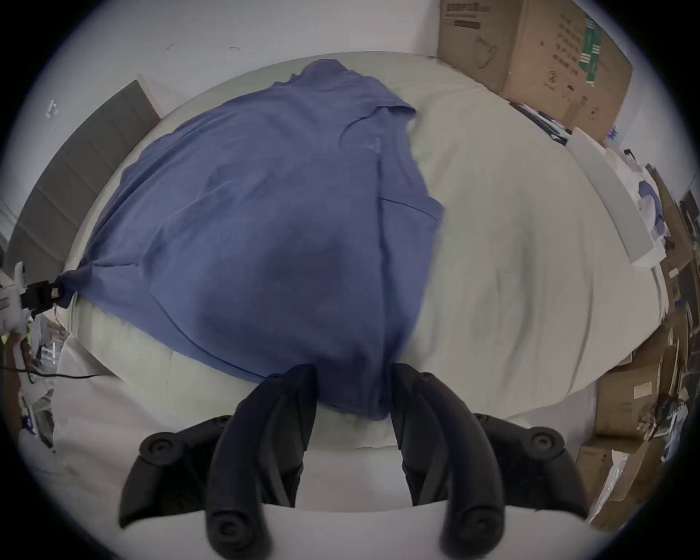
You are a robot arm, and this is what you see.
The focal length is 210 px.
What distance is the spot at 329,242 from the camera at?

roughly 0.136 metres

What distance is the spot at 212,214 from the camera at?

roughly 0.150 metres

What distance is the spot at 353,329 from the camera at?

roughly 0.115 metres

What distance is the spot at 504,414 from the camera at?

roughly 0.088 metres

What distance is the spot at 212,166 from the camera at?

roughly 0.167 metres

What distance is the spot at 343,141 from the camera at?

roughly 0.169 metres

